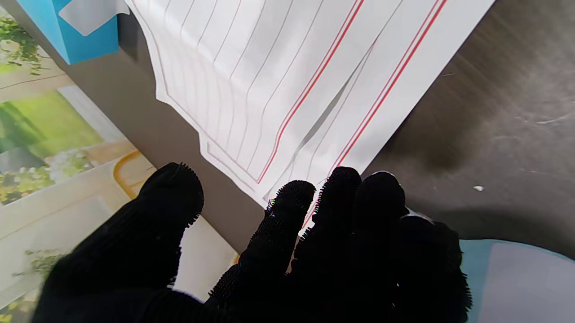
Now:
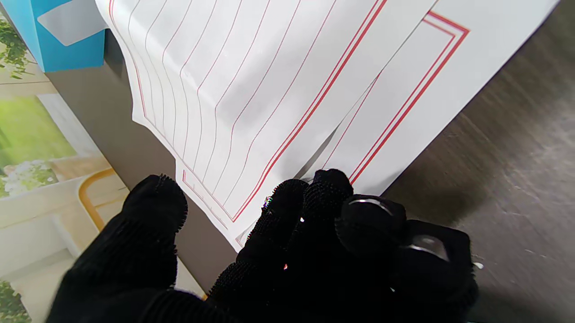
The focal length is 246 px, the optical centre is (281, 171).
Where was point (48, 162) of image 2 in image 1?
[81, 150]
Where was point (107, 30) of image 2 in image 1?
[119, 15]
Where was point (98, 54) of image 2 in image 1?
[113, 40]
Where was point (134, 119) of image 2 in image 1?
[157, 98]
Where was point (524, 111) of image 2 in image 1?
[510, 45]
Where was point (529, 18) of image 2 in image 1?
out of view
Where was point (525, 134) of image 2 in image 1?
[512, 65]
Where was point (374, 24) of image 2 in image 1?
out of view
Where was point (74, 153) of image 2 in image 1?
[101, 140]
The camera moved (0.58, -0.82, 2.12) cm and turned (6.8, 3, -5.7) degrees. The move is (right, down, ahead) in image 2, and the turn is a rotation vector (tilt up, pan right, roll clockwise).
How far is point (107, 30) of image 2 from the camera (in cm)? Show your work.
Same point in image 1: (119, 15)
Lens distortion: small
Without the rotation = (119, 15) rotated by (-6.8, -3, 5.7) degrees = (127, 34)
Parallax in x = 127 - 107 = 20 px
Pixels from centre = 127 - 281 = -154 px
Depth = (focal length * move right - pixels from centre * move ahead) / parallax = (246 * 0.58 - (-154) * 2.12) / 20 = (142.68 - (-326.48)) / 20 = 469.16 / 20 = 23.5 cm
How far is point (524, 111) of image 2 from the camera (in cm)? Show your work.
Same point in image 1: (510, 45)
Lens distortion: small
Without the rotation = (510, 45) rotated by (-6.8, -3, 5.7) degrees = (487, 105)
Parallax in x = 487 - 524 = -37 px
Pixels from centre = 487 - 281 = 206 px
Depth = (focal length * move right - pixels from centre * move ahead) / parallax = (246 * 0.58 - 206 * 2.12) / (-37) = (142.68 - 436.72) / (-37) = -294.04 / (-37) = 7.9 cm
